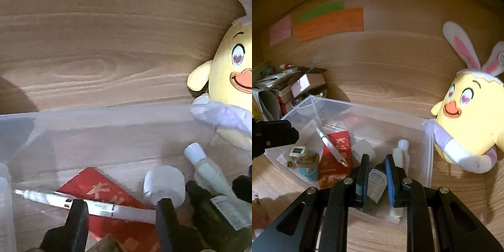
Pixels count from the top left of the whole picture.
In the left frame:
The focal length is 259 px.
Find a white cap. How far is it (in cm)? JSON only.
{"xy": [164, 183], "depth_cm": 22.5}
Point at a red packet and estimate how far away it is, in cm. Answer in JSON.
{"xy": [99, 189], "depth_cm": 24.1}
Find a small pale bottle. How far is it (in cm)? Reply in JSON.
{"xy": [208, 173], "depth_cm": 26.3}
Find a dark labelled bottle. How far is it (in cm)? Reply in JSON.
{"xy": [225, 219], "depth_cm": 19.1}
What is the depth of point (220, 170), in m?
0.27
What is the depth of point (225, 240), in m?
0.18
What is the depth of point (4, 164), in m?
0.23
